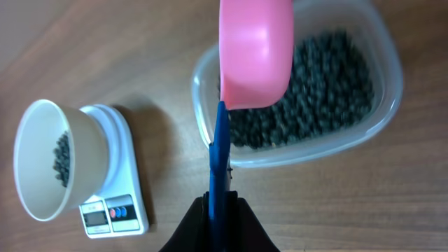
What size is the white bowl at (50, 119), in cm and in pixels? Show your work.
True span ~ 13.6 cm
Edges: (61, 106), (61, 213)
Span in the image = 213 - 106 = 107 px
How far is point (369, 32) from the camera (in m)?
0.156
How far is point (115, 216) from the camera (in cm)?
35.8
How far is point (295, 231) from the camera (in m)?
0.242
